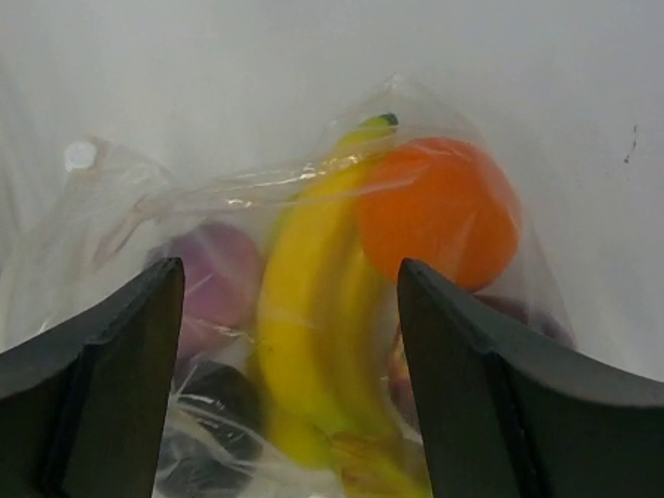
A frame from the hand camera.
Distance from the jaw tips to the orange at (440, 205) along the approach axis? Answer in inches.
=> 3.3 in.
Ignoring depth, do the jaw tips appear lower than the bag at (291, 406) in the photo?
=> No.
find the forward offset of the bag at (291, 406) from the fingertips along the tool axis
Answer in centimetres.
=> Approximately 2.0 cm.
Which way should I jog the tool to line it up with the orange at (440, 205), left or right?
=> From what I can see, right.
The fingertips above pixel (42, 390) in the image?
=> Yes.
